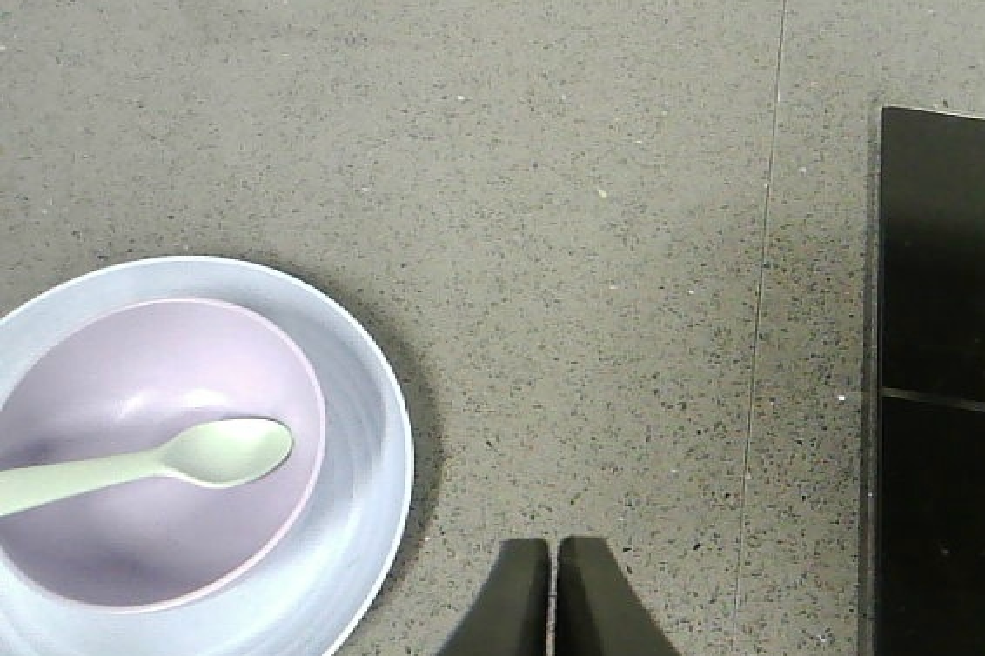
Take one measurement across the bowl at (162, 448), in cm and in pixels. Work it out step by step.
True size: about 13.1 cm
Edge pixels: (162, 300), (162, 606)
Apparent size = 606 - 300 = 306 px
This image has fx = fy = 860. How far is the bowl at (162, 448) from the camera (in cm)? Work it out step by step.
Distance from the camera = focal length * true size / apparent size = 860 * 13.1 / 306 = 36.8 cm
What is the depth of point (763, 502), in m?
0.40
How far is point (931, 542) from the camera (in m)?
0.39
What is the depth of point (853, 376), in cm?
43.2
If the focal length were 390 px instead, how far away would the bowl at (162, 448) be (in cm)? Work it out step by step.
Distance from the camera = focal length * true size / apparent size = 390 * 13.1 / 306 = 16.7 cm
